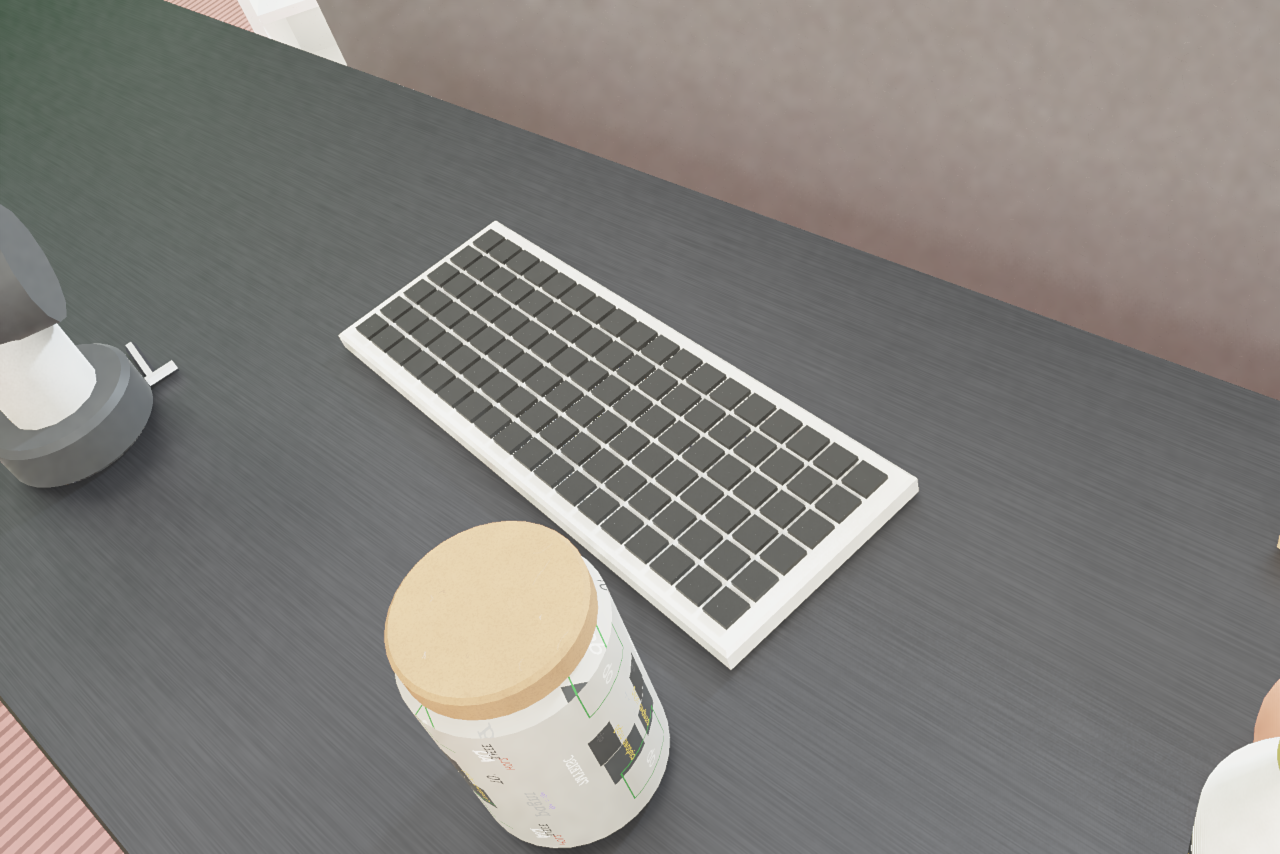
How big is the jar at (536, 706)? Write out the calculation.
Real size ≈ 14.3 cm
Edges: (451, 537), (602, 837)
Apparent size = √((602 − 451)² + (837 − 537)²) = 336 px
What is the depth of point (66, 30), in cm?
122.0
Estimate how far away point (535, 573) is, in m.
0.46
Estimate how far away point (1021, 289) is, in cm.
106.9
